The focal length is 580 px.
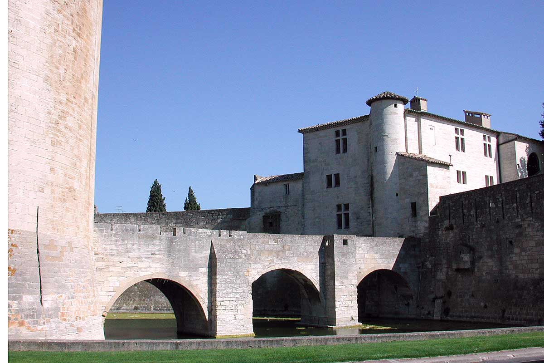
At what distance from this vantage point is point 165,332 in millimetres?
26422

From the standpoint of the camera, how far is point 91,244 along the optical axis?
19391 mm

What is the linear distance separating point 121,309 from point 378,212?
18207 mm

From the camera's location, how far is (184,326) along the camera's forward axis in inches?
1011

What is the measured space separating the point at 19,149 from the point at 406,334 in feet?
37.4

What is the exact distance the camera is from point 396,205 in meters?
33.0

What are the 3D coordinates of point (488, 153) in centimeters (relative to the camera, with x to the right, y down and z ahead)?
(1412, -181, 3803)

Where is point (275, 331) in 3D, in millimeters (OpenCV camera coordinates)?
(153, 6720, 26281)

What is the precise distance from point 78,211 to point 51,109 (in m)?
3.21

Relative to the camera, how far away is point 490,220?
91.8 feet

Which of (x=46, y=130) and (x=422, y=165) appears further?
(x=422, y=165)

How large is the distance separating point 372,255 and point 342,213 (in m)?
6.56

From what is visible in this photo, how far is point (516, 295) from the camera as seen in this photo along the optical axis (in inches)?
1023

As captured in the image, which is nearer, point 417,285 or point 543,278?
point 543,278

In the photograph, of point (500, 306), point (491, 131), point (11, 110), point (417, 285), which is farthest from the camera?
point (491, 131)

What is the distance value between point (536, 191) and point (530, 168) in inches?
581

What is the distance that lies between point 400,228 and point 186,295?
13398 mm

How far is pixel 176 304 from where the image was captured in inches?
1042

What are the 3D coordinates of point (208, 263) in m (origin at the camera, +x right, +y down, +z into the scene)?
(-2.67, 3.45, 24.47)

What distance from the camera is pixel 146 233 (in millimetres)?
22953

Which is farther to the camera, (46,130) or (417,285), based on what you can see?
(417,285)

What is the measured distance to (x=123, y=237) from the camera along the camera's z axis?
22.2 metres

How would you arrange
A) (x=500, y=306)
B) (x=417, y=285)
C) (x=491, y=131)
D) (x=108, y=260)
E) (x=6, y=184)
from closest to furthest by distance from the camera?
(x=6, y=184), (x=108, y=260), (x=500, y=306), (x=417, y=285), (x=491, y=131)
